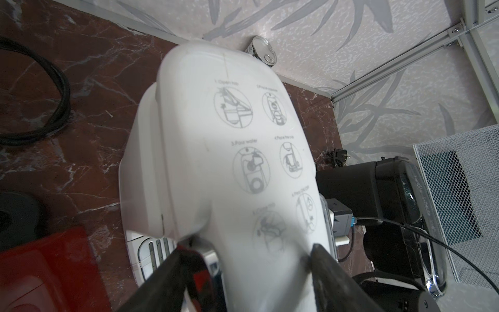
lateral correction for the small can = right
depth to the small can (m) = 0.41
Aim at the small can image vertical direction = up
